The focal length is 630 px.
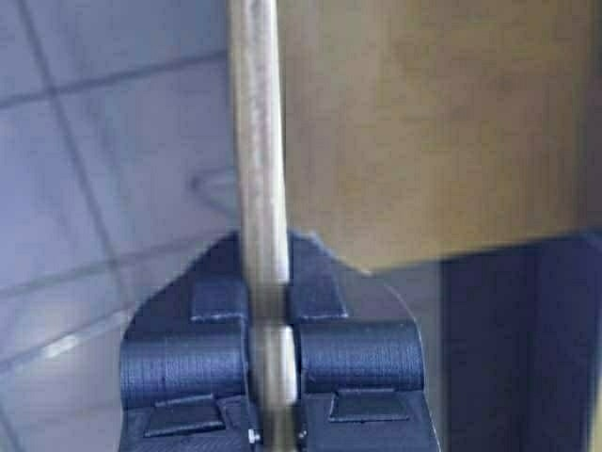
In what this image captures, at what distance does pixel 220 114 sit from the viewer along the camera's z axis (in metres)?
0.978

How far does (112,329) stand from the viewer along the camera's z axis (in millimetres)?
1106

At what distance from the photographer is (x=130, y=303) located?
1087 millimetres
